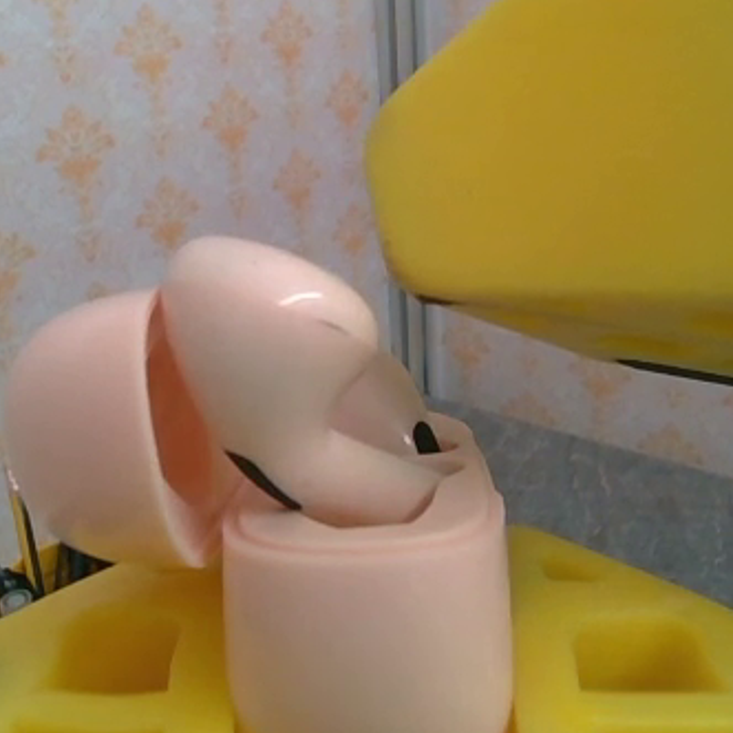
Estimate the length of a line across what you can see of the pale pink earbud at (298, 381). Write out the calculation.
Physical size: about 1.3 cm
Edges: (212, 432), (376, 336)
Apparent size = sqrt((376 - 212)^2 + (432 - 336)^2) = 190 px
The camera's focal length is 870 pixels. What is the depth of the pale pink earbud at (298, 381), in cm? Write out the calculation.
Distance from the camera = focal length * physical size / apparent size = 870 * 1.3 / 190 = 6.0 cm
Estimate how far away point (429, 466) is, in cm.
6.9
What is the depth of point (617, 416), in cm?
78.7
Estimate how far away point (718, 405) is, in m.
0.73
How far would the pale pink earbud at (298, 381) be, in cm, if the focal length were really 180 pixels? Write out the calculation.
Distance from the camera = focal length * physical size / apparent size = 180 * 1.3 / 190 = 1.2 cm
